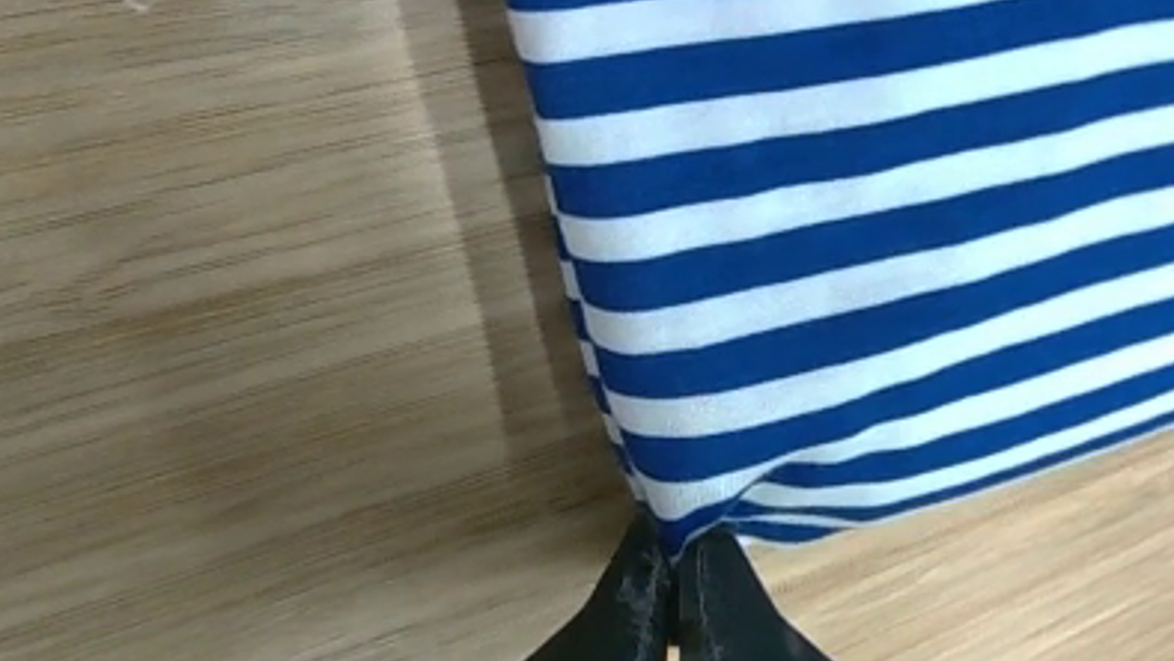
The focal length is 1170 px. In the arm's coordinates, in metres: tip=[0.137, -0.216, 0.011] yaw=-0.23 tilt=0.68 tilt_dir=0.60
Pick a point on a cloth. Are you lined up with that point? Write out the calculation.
Cloth: at (1044, 64)
Going straight down, the gripper lands at: (667, 527)
Error right in the image ≈ 0.044 m
Error up in the image ≈ 0.058 m
Image right, in the arm's axes = (cos(yaw), sin(yaw)) = (cos(-0.23), sin(-0.23)) = (0.974, -0.228)
Image up, in the arm's axes = (-sin(yaw), cos(yaw)) = (0.228, 0.974)
Move = error right × image right + error up × image up = 0.044 × (0.974, -0.228) + 0.058 × (0.228, 0.974) = (0.056, 0.046) m
Target = tip + move = (0.137, -0.216) + (0.056, 0.046) = (0.193, -0.170) m
Distance to move = √(0.056² + 0.046²) = 0.072 m
Lined up (within 0.02 m)? 0.072 ≥ 0.02, so no
